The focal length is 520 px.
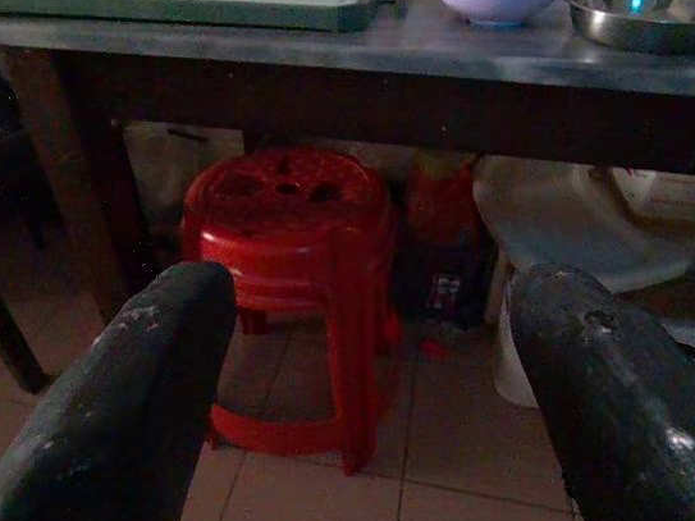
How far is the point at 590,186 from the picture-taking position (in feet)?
3.399

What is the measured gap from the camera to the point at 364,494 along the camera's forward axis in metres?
0.850

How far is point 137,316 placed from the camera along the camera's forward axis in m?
0.073

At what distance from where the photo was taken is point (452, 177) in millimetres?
1013

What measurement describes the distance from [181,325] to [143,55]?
0.482 meters

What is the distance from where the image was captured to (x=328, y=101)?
46.6 centimetres

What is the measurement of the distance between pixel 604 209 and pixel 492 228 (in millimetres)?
223

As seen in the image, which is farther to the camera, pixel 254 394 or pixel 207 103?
pixel 254 394

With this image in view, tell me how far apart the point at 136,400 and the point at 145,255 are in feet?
2.386

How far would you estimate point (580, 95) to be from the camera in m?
0.417

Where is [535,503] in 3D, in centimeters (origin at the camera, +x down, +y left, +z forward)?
(39.9, -30.9, 84.3)

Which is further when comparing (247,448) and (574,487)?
(247,448)

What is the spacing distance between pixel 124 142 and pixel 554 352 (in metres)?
0.640

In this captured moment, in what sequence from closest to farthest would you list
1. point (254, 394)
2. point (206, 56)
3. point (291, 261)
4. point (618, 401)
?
point (618, 401), point (206, 56), point (291, 261), point (254, 394)

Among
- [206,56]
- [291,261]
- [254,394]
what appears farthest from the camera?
[254,394]

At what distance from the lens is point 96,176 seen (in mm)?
605

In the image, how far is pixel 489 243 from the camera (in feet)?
3.373

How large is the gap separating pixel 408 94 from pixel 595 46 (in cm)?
16.5

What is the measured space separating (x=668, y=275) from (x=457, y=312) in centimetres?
40.5

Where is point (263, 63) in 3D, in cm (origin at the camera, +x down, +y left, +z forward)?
(-17.5, 7.5, 45.8)

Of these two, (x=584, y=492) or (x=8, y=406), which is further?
(x=8, y=406)

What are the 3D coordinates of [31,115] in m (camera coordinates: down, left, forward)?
(-0.160, 0.348, 0.561)

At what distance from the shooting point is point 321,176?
30.28 inches
